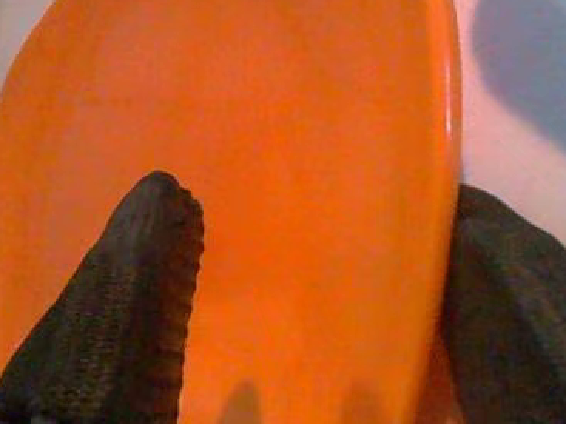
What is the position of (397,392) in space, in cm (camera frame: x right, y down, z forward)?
(1.6, 2.5, 9.0)

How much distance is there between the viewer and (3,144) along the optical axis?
27.0cm

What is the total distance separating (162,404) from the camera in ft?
0.253

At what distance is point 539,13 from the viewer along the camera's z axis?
99 mm

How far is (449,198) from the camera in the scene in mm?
92

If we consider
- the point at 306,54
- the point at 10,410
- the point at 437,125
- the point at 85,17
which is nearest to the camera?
the point at 10,410

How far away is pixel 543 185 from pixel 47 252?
19.6 centimetres

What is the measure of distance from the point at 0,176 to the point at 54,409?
23.6 cm

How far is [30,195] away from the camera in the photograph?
10.02 inches

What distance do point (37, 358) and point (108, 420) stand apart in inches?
0.41

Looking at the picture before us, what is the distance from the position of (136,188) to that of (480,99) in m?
0.057

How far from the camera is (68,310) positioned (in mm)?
70

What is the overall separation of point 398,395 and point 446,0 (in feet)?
0.203

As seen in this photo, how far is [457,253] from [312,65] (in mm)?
65

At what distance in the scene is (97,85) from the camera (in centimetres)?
22.7

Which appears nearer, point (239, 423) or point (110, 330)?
point (110, 330)

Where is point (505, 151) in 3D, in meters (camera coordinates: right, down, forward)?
(0.034, -0.009, 0.098)

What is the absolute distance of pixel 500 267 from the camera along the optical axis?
78 millimetres

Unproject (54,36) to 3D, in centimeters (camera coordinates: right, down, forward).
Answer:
(-9.2, -7.1, 24.5)

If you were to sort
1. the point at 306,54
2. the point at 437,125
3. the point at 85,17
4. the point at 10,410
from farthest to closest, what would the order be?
the point at 85,17
the point at 306,54
the point at 437,125
the point at 10,410

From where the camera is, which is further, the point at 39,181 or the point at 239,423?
the point at 39,181

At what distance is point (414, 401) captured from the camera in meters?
0.088
